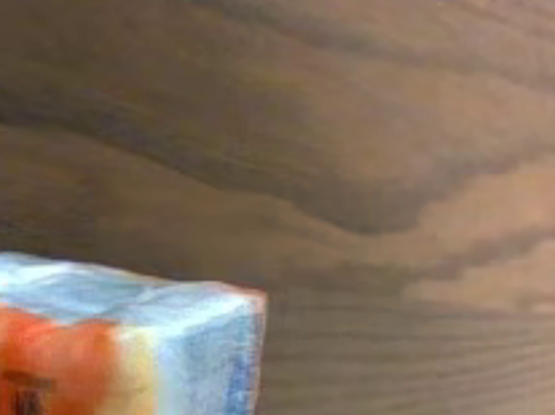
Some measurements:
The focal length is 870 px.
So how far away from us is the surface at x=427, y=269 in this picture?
~228 mm
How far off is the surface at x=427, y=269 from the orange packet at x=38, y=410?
~163 mm
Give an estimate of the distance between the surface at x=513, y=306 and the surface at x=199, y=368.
~201 mm
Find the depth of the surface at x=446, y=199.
~234 mm
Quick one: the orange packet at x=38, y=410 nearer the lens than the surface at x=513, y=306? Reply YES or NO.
YES
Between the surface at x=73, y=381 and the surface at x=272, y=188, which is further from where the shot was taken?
The surface at x=272, y=188
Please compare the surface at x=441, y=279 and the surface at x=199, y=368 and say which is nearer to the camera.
The surface at x=199, y=368
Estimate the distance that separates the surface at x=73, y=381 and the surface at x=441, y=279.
~171 mm
